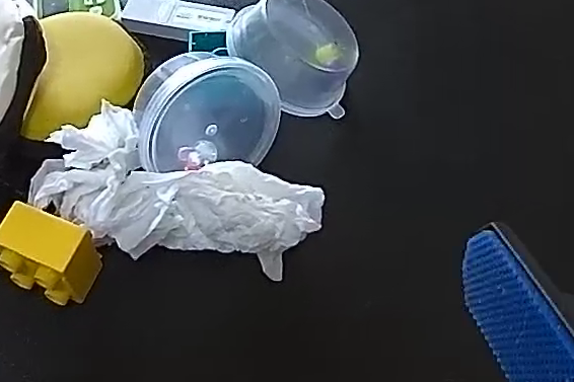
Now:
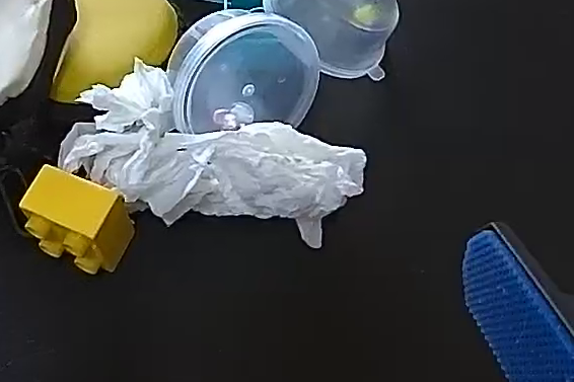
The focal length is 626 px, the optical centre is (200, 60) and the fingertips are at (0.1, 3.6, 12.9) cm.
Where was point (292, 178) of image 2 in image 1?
[252, 216]
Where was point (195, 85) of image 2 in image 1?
[160, 125]
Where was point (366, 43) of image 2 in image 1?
[326, 82]
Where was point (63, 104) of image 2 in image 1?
[33, 142]
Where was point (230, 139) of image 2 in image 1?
[193, 178]
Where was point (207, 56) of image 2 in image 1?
[172, 97]
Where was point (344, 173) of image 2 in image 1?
[303, 210]
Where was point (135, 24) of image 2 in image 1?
[102, 65]
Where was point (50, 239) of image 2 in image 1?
[21, 272]
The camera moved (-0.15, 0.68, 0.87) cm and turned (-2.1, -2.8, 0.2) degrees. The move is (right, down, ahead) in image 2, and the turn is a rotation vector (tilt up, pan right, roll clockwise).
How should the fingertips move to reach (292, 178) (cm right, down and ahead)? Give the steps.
In image 1: (252, 216)
Lens distortion: too large to triangulate
Estimated depth ≈ 20.2 cm
Right of the camera = (x − centre x) × depth ÷ focal length = (292 − 200) × 20.2 ÷ 626 = 3.0 cm
Down from the camera = (y − centre y) × depth ÷ focal length = (178 − 60) × 20.2 ÷ 626 = 3.8 cm
From the fingertips = (right, down, depth) − fingertips = (3.0, 3.8, 20.2) − (0.1, 3.6, 12.9) = (2.9, 0.2, 7.3) cm
Would the fingertips close on that exact spot? no
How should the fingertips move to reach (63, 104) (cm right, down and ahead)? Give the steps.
In image 1: (33, 142)
Lens distortion: too large to triangulate
Estimated depth ≈ 24.5 cm
Right of the camera ≈ -5.5 cm
Down from the camera ≈ 1.8 cm
From the fingertips = (right, down, depth) − fingertips = (-5.5, 1.8, 24.5) − (0.1, 3.6, 12.9) = (-5.6, -1.8, 11.6) cm
Would the fingertips close on that exact spot? no
